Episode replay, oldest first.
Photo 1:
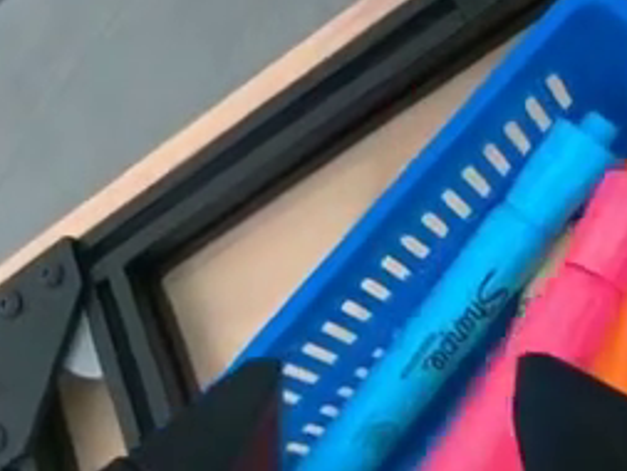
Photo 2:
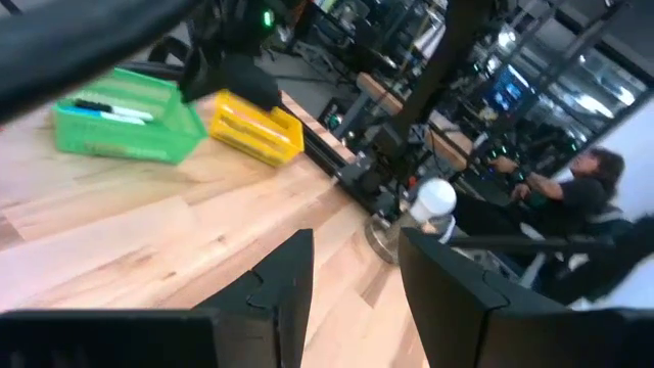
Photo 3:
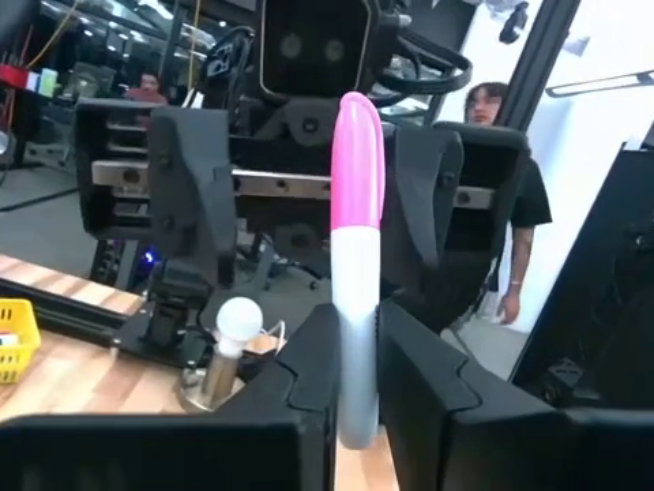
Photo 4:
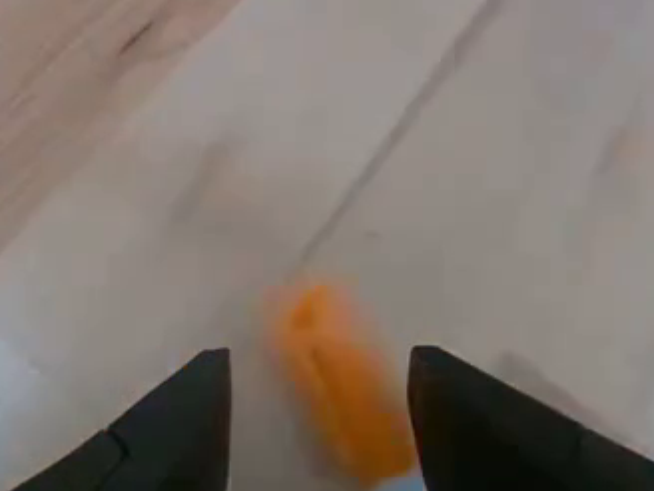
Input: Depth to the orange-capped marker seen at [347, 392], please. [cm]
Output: about 11.9 centimetres
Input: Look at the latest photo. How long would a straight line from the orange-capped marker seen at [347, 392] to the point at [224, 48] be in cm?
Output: about 7.6 centimetres
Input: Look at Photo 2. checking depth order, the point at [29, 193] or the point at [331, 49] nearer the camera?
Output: the point at [29, 193]
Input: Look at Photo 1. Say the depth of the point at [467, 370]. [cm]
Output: about 19.9 centimetres
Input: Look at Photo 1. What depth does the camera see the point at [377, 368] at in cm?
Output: about 19.9 centimetres
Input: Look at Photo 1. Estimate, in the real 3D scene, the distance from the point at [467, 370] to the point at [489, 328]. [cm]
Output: about 1.3 centimetres
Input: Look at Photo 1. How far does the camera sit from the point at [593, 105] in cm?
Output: about 18.3 centimetres
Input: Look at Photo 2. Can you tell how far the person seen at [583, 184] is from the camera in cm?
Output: about 180.7 centimetres
